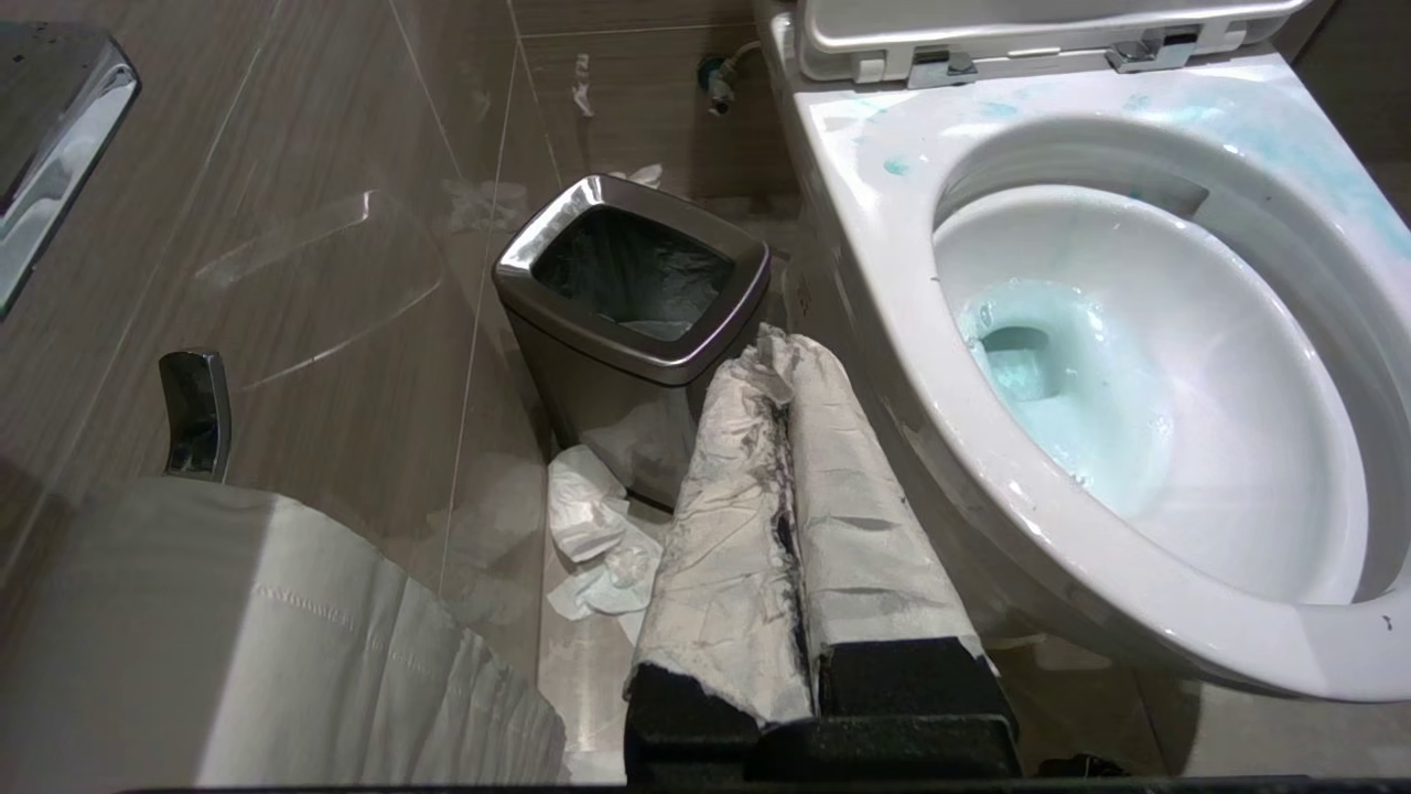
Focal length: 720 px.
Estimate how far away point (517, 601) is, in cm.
66.4
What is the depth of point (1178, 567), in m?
0.359
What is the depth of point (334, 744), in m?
0.191
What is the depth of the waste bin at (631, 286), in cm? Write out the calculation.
Real size ≈ 29.9 cm
Endpoints: (559, 438), (674, 197)
Apparent size = √((674 - 559)² + (438 - 197)²) = 267 px
Distance = focal length · real size / apparent size = 720 · 29.9 / 267 = 80.6 cm
